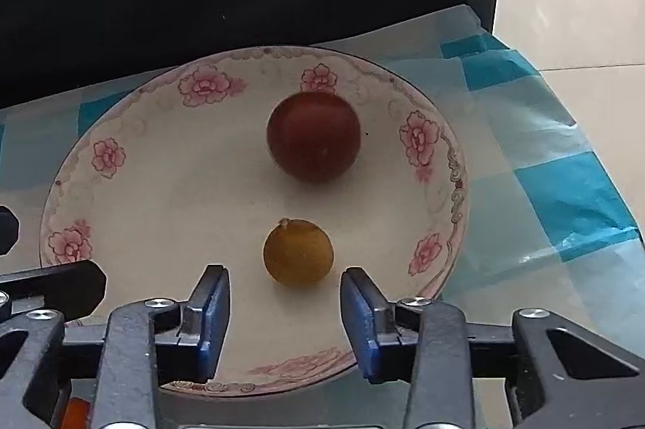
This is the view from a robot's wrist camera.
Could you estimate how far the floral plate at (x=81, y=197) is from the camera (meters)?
0.241 m.
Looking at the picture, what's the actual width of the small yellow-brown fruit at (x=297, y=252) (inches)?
1.1 in.
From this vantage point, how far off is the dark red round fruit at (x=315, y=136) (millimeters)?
226 mm.
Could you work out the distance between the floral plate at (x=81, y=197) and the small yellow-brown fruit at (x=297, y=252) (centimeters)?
10.9 cm.
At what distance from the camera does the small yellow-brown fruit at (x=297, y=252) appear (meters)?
0.205 m.
